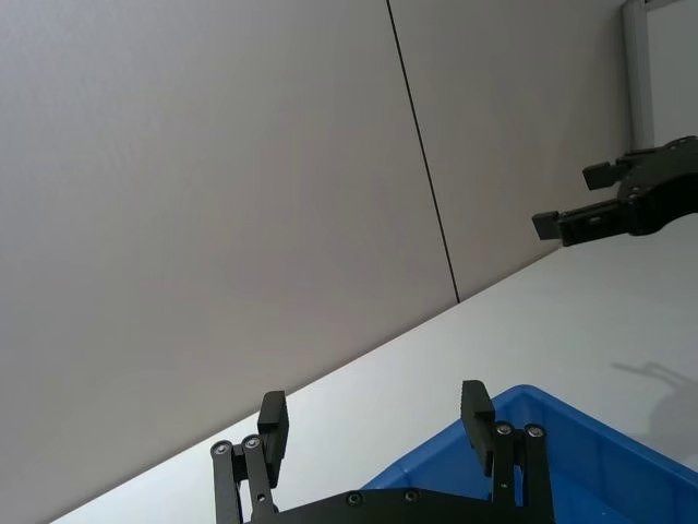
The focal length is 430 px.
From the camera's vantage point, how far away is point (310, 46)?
0.490 meters

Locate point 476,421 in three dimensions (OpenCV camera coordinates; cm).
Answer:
(4.6, 6.1, 15.8)

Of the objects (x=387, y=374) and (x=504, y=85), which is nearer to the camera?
(x=387, y=374)

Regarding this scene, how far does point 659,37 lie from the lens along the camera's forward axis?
639 millimetres

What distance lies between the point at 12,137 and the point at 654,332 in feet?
2.209

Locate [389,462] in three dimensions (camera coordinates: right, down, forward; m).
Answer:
(0.036, 0.191, 0.396)

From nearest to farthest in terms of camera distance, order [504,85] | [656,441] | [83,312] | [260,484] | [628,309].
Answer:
[260,484], [656,441], [83,312], [628,309], [504,85]

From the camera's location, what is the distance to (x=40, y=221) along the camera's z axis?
40.8cm

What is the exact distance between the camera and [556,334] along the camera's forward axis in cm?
50.9

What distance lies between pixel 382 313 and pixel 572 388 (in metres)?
0.251

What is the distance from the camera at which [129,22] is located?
0.411 m

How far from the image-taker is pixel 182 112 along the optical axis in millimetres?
445

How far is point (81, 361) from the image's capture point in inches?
17.43

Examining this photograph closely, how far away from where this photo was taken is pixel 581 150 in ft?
2.303

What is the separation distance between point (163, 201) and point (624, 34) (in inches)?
29.12

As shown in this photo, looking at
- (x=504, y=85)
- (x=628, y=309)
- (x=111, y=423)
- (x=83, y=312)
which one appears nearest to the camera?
(x=83, y=312)

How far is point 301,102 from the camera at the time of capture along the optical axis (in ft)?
1.628

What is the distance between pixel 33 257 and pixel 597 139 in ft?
2.638

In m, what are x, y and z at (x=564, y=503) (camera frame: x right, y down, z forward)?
(0.155, 0.181, 0.310)

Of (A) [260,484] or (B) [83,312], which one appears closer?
(A) [260,484]

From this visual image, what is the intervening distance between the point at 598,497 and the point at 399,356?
0.279 metres

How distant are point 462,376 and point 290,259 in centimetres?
24.2

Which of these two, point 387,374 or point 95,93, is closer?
point 95,93
